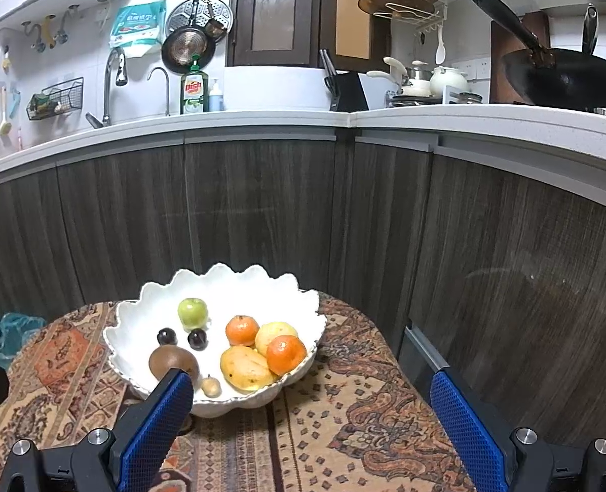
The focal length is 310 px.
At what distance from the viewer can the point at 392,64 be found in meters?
1.06

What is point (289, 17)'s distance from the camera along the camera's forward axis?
1161 millimetres

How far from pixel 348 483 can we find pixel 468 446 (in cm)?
21.9

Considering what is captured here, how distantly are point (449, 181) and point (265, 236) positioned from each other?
55.0 cm

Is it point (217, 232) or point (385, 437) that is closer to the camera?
point (385, 437)

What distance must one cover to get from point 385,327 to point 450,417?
1.972 feet

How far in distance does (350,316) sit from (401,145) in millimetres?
332

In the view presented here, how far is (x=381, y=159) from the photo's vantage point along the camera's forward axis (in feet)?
2.10

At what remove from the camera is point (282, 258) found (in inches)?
35.45

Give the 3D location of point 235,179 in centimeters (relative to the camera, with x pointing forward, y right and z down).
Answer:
(79.8, -17.5, -17.6)

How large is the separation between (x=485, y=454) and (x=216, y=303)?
0.46m

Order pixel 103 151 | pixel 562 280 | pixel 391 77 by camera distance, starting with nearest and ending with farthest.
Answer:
pixel 562 280
pixel 103 151
pixel 391 77

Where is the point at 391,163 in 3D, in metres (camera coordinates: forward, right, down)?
(0.593, 0.175, -0.168)

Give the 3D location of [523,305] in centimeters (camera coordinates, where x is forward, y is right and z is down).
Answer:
(29.0, 25.3, 6.1)

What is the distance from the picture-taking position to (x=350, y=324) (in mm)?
467

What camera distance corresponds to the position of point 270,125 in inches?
30.09

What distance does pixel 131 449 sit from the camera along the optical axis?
58 millimetres

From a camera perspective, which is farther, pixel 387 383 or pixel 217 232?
pixel 217 232

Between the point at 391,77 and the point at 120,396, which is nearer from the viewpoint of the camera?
the point at 120,396

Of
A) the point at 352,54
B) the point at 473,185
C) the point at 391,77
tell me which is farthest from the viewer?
the point at 352,54

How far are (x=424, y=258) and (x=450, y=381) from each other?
1.473 feet

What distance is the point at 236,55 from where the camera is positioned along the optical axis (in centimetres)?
118.2

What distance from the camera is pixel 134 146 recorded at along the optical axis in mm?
707
